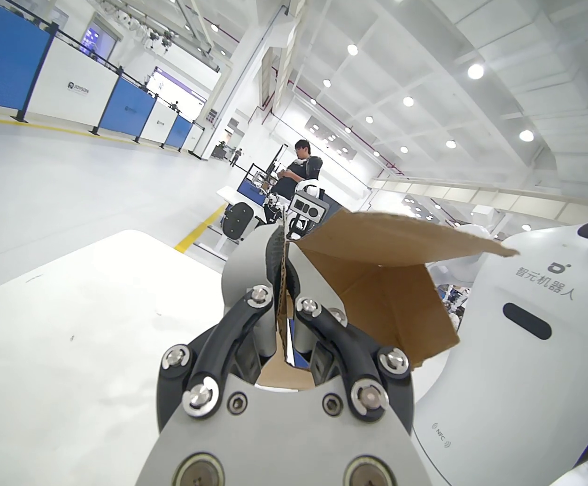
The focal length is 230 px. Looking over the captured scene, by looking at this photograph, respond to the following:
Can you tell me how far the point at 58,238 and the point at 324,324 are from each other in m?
2.00

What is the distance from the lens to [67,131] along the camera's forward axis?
2883mm

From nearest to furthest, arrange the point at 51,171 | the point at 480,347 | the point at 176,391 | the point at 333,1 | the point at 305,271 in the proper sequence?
the point at 176,391 < the point at 305,271 < the point at 480,347 < the point at 51,171 < the point at 333,1

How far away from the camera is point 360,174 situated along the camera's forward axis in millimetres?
7186

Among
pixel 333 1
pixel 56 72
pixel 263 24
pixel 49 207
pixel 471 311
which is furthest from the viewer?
pixel 263 24

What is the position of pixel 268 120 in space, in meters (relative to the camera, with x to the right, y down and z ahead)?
(-0.791, -3.780, 6.918)

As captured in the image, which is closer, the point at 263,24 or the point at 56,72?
the point at 56,72

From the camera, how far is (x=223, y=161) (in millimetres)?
6898

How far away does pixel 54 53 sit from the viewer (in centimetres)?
227.3

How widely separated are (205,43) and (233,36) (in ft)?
2.50

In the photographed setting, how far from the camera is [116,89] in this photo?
3.40 meters

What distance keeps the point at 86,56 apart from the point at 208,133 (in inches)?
130.19

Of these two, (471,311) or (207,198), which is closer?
(471,311)

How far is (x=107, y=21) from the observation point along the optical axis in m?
4.05

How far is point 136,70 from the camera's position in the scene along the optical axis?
500.8cm

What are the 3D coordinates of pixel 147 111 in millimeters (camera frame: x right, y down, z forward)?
(-2908, -2607, 4221)

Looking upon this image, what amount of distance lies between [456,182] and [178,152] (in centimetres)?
708.9

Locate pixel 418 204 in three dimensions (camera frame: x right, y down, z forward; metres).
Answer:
(3.799, -1.161, 6.956)

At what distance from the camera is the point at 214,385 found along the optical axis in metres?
0.06

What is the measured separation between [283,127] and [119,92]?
4.48 m

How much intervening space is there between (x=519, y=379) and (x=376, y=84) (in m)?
5.88

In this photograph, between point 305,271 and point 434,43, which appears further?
point 434,43

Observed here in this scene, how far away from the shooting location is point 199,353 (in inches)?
2.95
